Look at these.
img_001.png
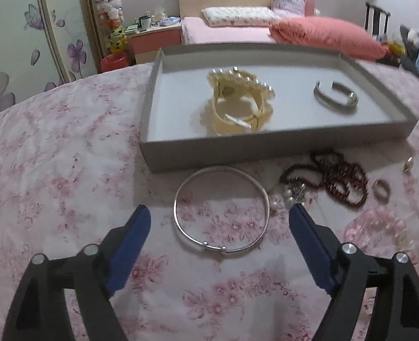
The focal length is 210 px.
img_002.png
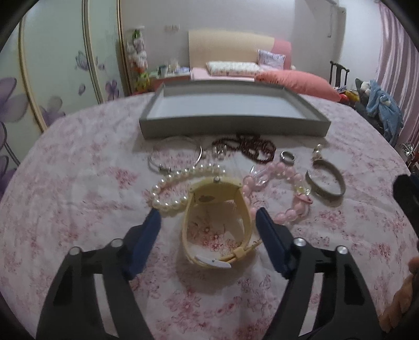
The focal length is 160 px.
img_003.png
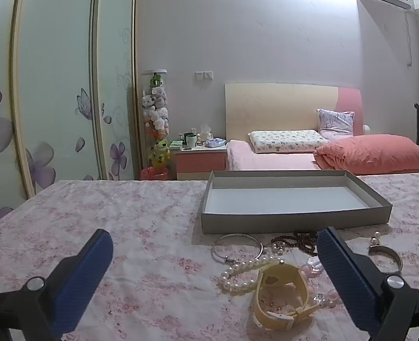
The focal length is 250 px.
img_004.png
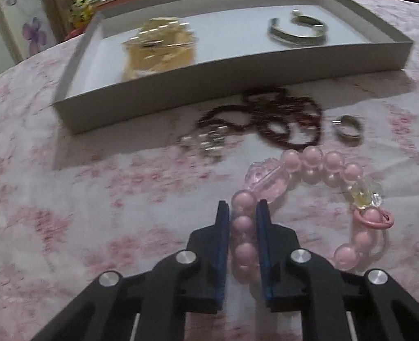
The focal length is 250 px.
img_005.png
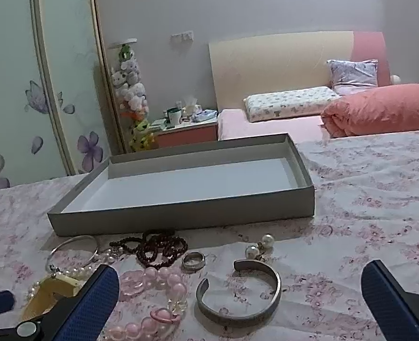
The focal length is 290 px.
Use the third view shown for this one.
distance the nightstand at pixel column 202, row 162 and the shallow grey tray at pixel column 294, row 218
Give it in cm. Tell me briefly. ~182.7 centimeters
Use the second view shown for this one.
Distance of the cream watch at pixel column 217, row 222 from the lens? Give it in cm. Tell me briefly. 14.2 centimeters from the camera.
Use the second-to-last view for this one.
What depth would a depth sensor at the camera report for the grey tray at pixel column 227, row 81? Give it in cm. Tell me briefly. Approximately 17.1 centimeters.
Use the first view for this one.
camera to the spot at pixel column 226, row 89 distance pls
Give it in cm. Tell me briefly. Roughly 20.5 centimeters.
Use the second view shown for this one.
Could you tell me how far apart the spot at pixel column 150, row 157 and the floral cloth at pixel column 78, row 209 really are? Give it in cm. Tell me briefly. Just about 12.0 centimeters.
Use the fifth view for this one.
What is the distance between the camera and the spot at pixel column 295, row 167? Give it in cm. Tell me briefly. Roughly 39.4 centimeters from the viewpoint.
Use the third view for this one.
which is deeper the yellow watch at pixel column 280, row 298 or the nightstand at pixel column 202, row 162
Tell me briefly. Probably the nightstand.
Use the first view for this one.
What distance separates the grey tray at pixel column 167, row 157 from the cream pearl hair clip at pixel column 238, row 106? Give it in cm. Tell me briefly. Close to 10.7 centimeters.
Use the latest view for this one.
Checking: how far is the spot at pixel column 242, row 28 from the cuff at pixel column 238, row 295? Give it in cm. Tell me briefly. About 229.1 centimeters.
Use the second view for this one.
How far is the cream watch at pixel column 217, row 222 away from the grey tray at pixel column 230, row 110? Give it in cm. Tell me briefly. Roughly 23.3 centimeters.
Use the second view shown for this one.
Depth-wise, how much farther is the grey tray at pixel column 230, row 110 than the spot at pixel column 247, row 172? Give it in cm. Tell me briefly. 11.4 centimeters more distance.
